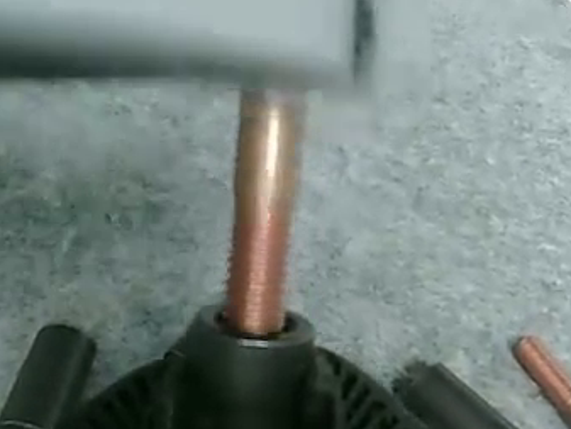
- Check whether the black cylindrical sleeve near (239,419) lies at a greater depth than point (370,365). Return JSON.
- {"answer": false}
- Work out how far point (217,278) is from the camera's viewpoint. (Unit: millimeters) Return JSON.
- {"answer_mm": 257}
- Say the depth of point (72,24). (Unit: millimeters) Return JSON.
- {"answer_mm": 65}
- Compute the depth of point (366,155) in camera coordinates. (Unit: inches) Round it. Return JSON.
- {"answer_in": 13}
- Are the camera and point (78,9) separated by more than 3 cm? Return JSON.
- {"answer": true}
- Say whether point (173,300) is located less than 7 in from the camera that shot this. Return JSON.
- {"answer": false}
